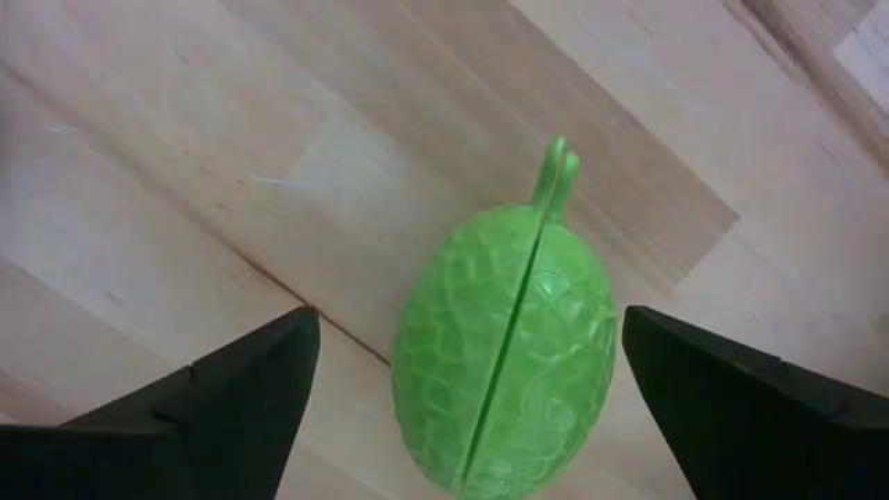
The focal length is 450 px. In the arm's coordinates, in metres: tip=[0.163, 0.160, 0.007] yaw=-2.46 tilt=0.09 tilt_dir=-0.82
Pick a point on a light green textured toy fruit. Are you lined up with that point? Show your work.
Light green textured toy fruit: at (504, 361)
Where the gripper would land: (485, 324)
Offset right in the picture ~ 0.002 m
Offset up in the picture ~ 0.001 m
Picture right, in the arm's axes = (cos(yaw), sin(yaw)) = (cos(-2.46), sin(-2.46)) = (-0.777, -0.630)
Picture up, in the arm's axes = (-sin(yaw), cos(yaw)) = (0.630, -0.777)
Move = offset right * picture right + offset up * picture up = 0.002 * (-0.777, -0.630) + 0.001 * (0.630, -0.777) = (-0.001, -0.002) m
Target = tip + move = (0.163, 0.160) + (-0.001, -0.002) = (0.162, 0.158) m
Distance to move = sqrt((-0.001)**2 + (-0.002)**2) = 0.002 m
Lined up (within 0.02 m)? 0.002 < 0.02, so yes
